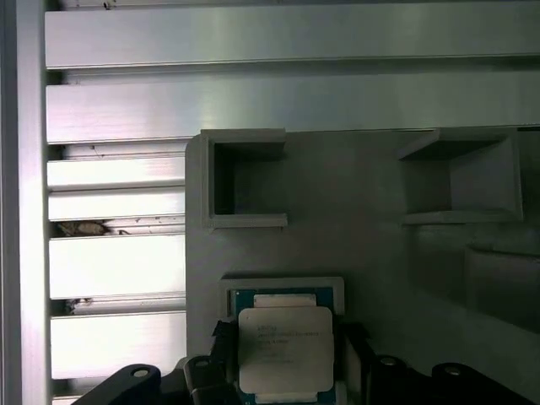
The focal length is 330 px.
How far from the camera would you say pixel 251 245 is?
0.166m

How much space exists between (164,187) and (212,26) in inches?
3.51

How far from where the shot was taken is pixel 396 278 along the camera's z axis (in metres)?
0.167

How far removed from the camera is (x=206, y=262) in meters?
0.164

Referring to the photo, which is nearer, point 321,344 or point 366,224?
point 321,344

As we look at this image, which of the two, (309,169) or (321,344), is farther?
(309,169)

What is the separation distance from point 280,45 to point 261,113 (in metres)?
0.039

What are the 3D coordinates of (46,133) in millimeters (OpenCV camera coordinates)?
(-116, -38, 172)

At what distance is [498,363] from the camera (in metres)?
0.168

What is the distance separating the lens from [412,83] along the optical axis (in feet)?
0.583

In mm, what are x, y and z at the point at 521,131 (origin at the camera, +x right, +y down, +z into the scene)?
(138, -41, 181)

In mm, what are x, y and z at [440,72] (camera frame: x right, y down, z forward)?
(92, -72, 179)

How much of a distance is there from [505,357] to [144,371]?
0.174m

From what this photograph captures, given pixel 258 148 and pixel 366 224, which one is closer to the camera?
pixel 258 148

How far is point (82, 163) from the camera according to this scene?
6.75 inches

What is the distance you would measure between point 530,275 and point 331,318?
0.081 m

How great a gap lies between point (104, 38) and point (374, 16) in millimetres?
145

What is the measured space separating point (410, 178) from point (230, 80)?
106 mm

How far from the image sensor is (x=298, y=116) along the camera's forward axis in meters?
0.175

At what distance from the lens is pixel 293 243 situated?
166 mm

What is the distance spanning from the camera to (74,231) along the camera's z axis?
173 mm
